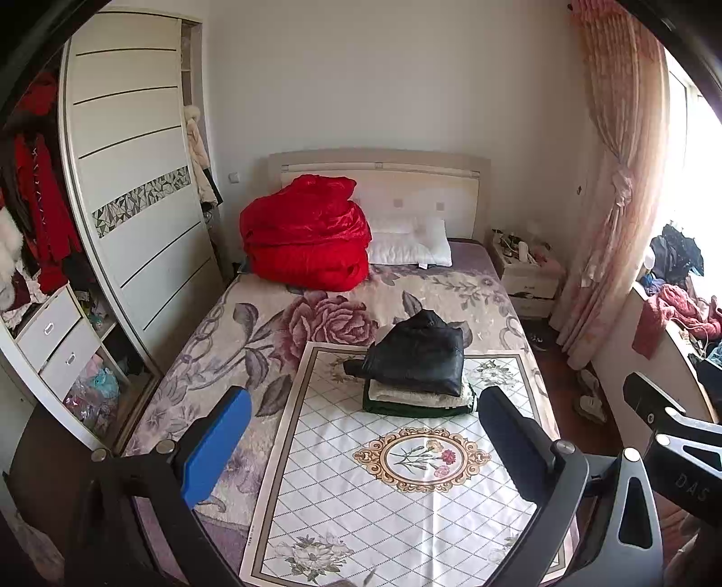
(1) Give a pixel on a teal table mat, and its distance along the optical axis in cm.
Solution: I'd need a view that shows the teal table mat, and this one doesn't.
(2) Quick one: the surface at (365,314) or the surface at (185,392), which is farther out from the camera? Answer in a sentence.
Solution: Between the surface at (185,392) and the surface at (365,314), the object deeper in the scene is the surface at (365,314).
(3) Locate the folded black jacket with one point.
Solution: (418,357)
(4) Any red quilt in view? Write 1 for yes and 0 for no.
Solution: 1
